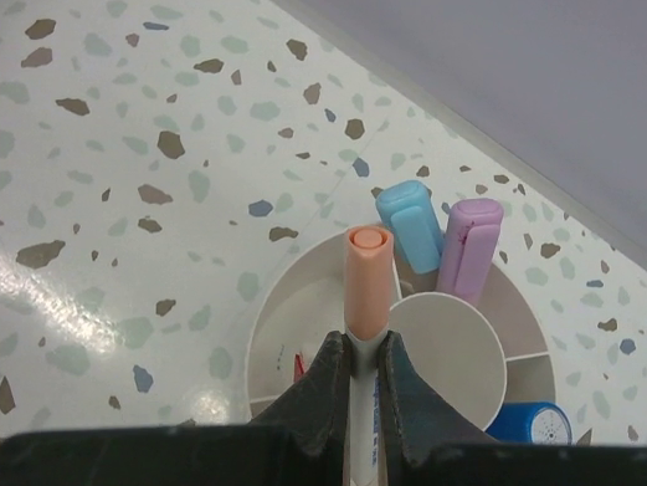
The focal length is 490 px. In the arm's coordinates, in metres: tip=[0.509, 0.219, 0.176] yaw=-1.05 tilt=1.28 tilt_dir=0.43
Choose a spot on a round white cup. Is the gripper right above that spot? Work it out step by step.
Round white cup: pixel (453, 347)
Spot straight below the gripper: (364, 344)
Offset right in the image: about 0.059 m
Offset up in the image: about 0.019 m
Image right, in the arm's axes = (cos(yaw), sin(yaw)) = (cos(-1.05), sin(-1.05)) = (0.498, -0.867)
Image up, in the arm's axes = (-sin(yaw), cos(yaw)) = (0.867, 0.498)
Move = offset right * image right + offset up * image up = 0.059 * (0.498, -0.867) + 0.019 * (0.867, 0.498) = (0.046, -0.042) m
New position = tip + move = (0.509, 0.219) + (0.046, -0.042) = (0.555, 0.177) m
Length of the move = sqrt(0.046^2 + (-0.042)^2) = 0.062 m
Lined up (within 0.02 m)? 0.062 >= 0.02, so no
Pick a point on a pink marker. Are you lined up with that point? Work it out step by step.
Pink marker: pixel (476, 219)
Spot straight below the gripper: (364, 344)
Offset right in the image: about 0.054 m
Offset up in the image: about 0.064 m
Image right, in the arm's axes = (cos(yaw), sin(yaw)) = (cos(-1.05), sin(-1.05)) = (0.498, -0.867)
Image up, in the arm's axes = (-sin(yaw), cos(yaw)) = (0.867, 0.498)
Move = offset right * image right + offset up * image up = 0.054 * (0.498, -0.867) + 0.064 * (0.867, 0.498) = (0.082, -0.015) m
New position = tip + move = (0.509, 0.219) + (0.082, -0.015) = (0.591, 0.204) m
Length of the move = sqrt(0.082^2 + (-0.015)^2) = 0.083 m
Lined up (within 0.02 m)? 0.083 >= 0.02, so no
